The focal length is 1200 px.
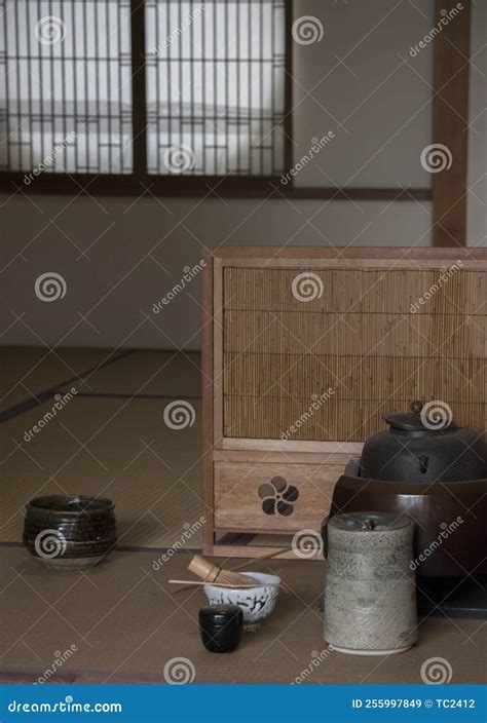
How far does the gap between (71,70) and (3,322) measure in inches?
63.7

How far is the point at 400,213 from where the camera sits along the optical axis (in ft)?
23.4

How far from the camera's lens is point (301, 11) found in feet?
22.9

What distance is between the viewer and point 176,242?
729 cm

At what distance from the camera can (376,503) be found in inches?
108

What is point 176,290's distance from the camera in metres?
7.27

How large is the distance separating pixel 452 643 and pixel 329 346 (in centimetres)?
92

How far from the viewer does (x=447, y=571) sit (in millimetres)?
2689

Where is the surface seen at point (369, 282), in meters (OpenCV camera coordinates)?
(0.33, -0.21, 3.18)

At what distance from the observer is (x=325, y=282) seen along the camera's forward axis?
3.19m

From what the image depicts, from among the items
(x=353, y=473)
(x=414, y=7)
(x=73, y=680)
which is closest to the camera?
(x=73, y=680)

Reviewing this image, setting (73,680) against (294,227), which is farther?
(294,227)

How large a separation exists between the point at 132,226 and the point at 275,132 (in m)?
1.05

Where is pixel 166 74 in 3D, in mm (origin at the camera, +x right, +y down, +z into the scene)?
(-455, -1706, 7133)

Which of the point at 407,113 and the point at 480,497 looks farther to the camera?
the point at 407,113

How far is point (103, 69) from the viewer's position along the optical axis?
7.21 m

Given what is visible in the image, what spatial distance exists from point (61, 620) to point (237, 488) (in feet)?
2.33

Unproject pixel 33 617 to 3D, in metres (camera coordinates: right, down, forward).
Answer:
(-0.49, 0.59, 2.78)

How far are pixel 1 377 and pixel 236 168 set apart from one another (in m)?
1.97

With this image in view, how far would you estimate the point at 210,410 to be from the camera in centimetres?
327

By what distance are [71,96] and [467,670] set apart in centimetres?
552

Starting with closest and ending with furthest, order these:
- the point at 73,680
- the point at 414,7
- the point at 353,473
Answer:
1. the point at 73,680
2. the point at 353,473
3. the point at 414,7

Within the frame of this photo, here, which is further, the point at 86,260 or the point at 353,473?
the point at 86,260
